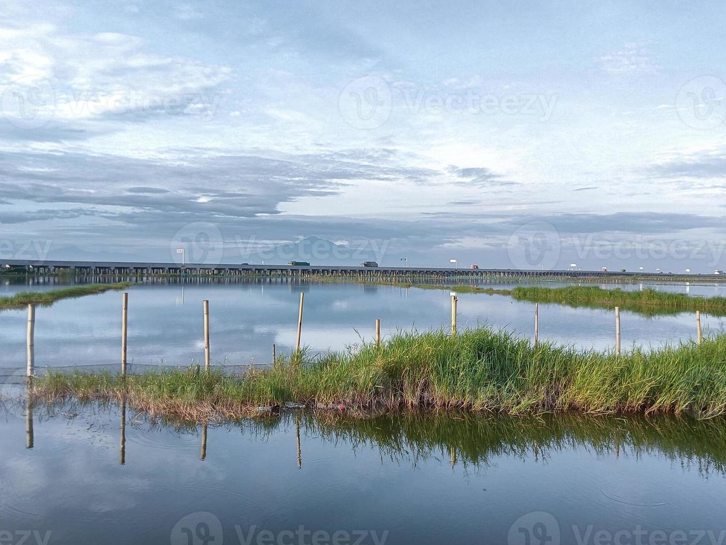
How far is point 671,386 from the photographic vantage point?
39.1 feet

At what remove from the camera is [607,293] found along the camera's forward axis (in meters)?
49.3

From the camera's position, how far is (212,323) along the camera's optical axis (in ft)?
89.5

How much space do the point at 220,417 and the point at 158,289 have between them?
4976cm

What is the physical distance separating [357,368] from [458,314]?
21.7 metres

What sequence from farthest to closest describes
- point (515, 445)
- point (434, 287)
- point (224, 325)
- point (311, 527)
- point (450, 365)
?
point (434, 287), point (224, 325), point (450, 365), point (515, 445), point (311, 527)

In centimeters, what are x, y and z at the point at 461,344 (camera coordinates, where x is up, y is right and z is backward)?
(-147, 201, -1209)

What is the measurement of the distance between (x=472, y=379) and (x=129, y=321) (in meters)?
19.6

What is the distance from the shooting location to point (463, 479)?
8554 mm

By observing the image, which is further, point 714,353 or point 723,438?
point 714,353

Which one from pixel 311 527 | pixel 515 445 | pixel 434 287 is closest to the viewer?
pixel 311 527

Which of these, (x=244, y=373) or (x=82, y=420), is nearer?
(x=82, y=420)

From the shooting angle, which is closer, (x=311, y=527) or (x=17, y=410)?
(x=311, y=527)

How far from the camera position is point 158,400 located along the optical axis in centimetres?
1083

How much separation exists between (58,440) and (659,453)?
9.69 metres

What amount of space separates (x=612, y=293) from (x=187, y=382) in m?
45.4

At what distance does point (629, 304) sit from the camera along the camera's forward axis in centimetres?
4409

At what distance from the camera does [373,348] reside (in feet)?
40.9

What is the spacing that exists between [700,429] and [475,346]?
4339mm

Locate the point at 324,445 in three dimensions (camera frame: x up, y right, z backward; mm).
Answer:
(-2861, -643, -9759)

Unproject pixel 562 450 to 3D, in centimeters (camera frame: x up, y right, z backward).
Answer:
(-294, 328, -976)

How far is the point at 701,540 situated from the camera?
6.82m

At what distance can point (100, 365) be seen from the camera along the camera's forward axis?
13761mm
